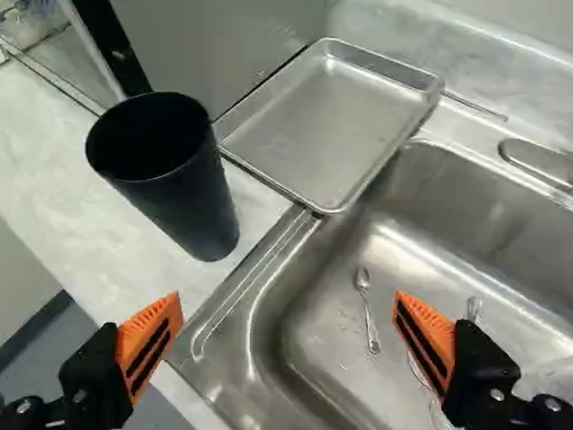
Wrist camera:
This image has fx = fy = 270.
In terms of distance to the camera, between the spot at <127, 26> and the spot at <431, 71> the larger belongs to the spot at <431, 71>.
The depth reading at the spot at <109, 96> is 307 mm.
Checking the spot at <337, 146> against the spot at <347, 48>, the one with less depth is the spot at <337, 146>.
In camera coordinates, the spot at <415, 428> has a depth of 398 mm.
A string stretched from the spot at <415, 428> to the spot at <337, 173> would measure 418 mm.
